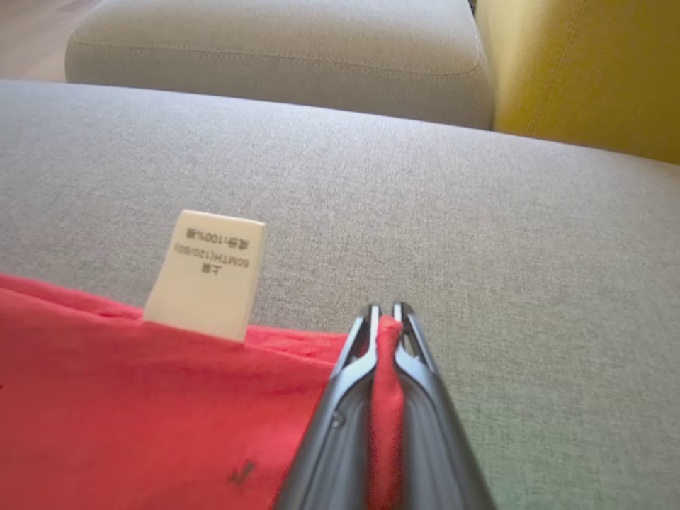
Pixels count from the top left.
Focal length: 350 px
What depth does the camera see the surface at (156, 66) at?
Roughly 0.44 m from the viewpoint.
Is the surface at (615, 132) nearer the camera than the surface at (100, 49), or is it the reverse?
The surface at (615, 132) is the nearer one.
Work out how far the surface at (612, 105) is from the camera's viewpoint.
Roughly 0.31 m from the viewpoint.
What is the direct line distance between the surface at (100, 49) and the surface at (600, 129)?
Just about 0.58 m.
